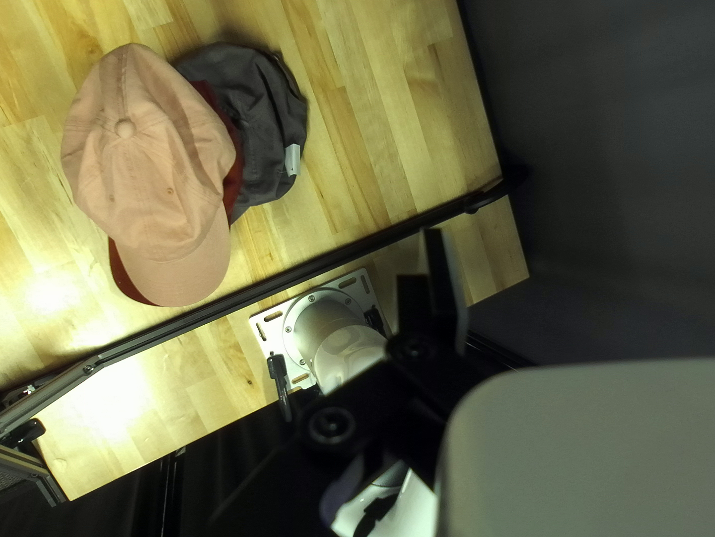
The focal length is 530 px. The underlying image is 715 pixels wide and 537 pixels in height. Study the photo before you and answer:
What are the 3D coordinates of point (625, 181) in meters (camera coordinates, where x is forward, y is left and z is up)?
(0.606, -0.313, 0.102)

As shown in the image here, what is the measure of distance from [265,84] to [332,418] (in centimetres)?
60.5

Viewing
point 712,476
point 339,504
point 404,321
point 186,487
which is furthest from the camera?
point 186,487

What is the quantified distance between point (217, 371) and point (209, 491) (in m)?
0.440

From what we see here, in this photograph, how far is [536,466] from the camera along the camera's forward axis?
0.064 metres

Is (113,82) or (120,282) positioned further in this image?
(120,282)

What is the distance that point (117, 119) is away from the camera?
520 millimetres

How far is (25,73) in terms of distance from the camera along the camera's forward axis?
61.3cm

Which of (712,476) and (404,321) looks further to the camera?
(404,321)

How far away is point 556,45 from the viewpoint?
61.9 cm

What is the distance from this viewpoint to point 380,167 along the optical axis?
2.453 feet

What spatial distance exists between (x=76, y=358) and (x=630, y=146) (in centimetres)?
71.0

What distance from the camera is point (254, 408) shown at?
75.9cm

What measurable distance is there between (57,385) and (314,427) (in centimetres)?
64.0

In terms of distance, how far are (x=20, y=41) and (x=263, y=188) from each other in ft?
1.028

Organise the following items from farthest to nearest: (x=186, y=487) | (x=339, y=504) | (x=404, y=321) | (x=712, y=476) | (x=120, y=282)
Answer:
(x=186, y=487), (x=120, y=282), (x=404, y=321), (x=339, y=504), (x=712, y=476)

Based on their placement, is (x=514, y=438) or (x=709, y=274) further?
(x=709, y=274)

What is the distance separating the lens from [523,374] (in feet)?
0.250

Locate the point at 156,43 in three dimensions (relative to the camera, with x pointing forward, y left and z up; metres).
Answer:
(0.638, 0.241, 0.270)

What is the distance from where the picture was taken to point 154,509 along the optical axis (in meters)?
0.971

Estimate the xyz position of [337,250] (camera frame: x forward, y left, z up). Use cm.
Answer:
(74.8, 2.8, 2.5)

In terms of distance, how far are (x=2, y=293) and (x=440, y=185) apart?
1.923ft

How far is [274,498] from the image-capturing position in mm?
84
